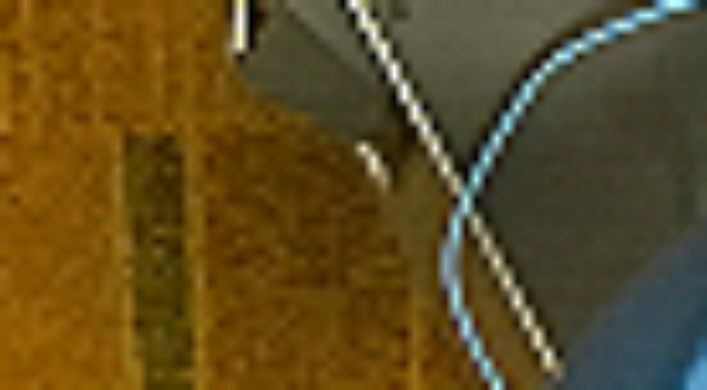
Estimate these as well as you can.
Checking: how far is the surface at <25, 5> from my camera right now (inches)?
26.4

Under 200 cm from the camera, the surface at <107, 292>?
yes

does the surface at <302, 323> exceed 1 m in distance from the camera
no

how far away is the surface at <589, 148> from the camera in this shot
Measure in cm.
39.7

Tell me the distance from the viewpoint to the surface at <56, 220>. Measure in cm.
71.3

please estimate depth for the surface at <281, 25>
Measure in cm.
38.8

